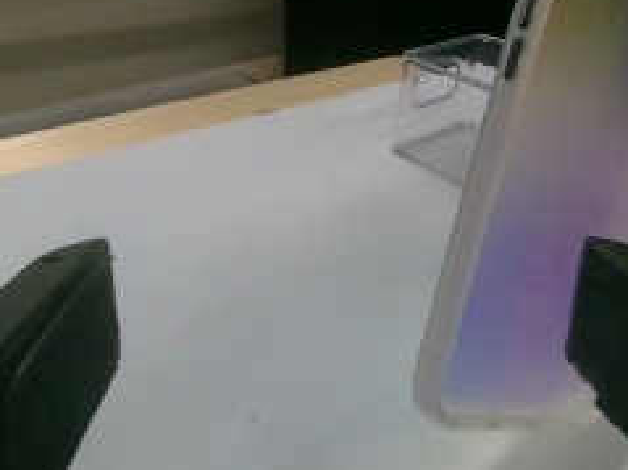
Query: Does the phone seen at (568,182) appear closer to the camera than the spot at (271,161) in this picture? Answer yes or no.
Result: Yes
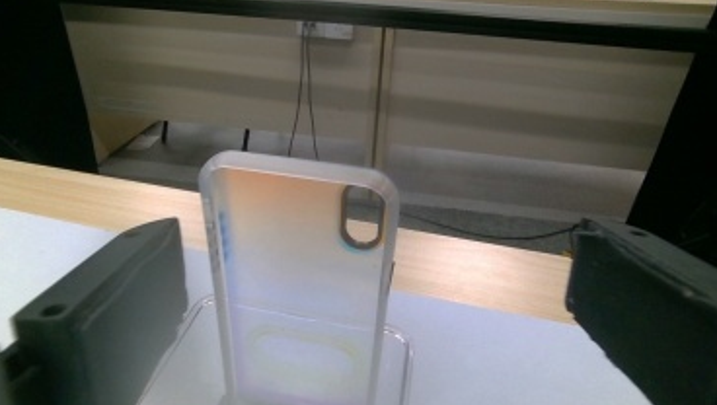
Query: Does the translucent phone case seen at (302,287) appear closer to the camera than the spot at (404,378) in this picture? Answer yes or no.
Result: Yes
